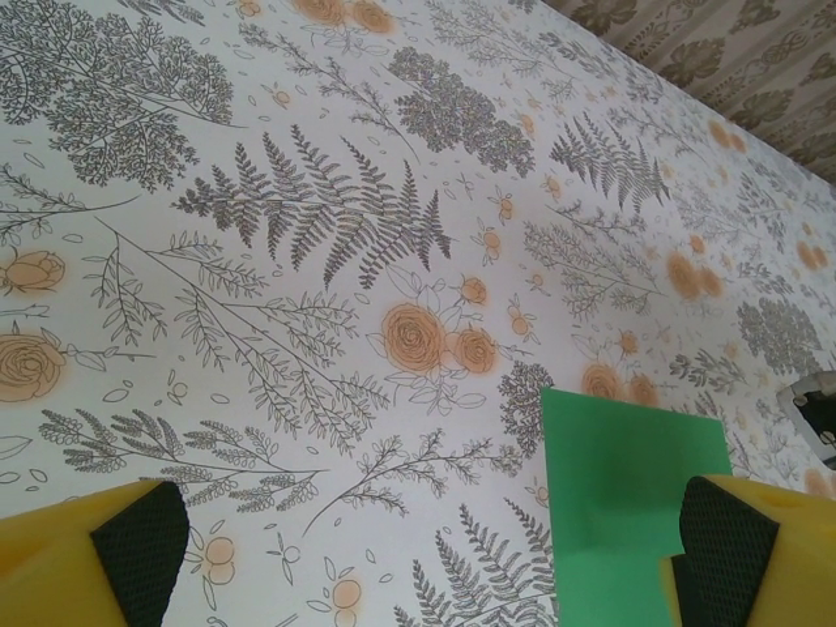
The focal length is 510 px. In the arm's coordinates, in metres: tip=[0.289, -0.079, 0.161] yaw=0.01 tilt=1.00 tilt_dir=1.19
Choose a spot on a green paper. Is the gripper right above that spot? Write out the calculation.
Green paper: pixel (622, 460)
Spot straight below the gripper: (250, 532)
Offset right in the picture ≈ 0.232 m
Offset up in the picture ≈ 0.046 m
Picture right, in the arm's axes = (cos(yaw), sin(yaw)) = (cos(0.01), sin(0.01)) = (1.000, 0.010)
Picture up, in the arm's axes = (-sin(yaw), cos(yaw)) = (-0.010, 1.000)
Move = offset right * picture right + offset up * picture up = 0.232 * (1.000, 0.010) + 0.046 * (-0.010, 1.000) = (0.232, 0.048) m
New position = tip + move = (0.289, -0.079) + (0.232, 0.048) = (0.521, -0.031) m
Length of the move = sqrt(0.232^2 + 0.048^2) = 0.237 m
Lined up (within 0.02 m)? 0.237 >= 0.02, so no
